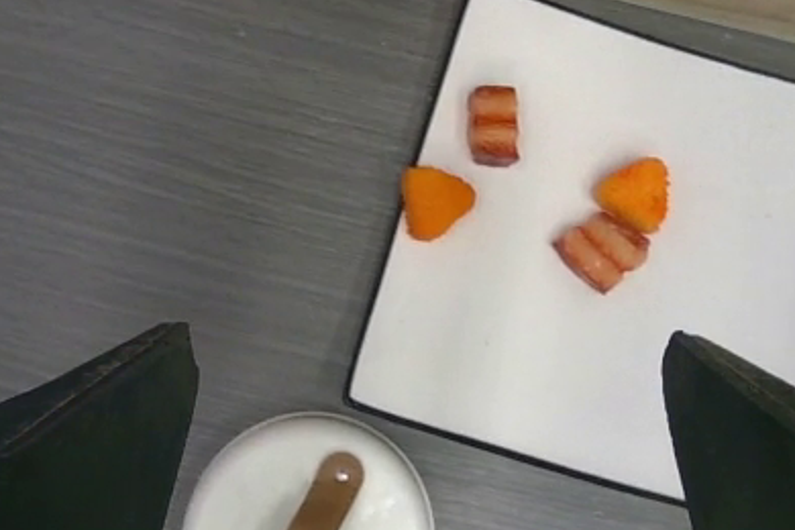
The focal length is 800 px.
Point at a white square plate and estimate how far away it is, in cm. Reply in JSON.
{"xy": [602, 374], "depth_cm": 36.8}
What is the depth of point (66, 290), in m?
0.366
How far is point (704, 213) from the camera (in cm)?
38.6
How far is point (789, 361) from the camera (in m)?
0.373
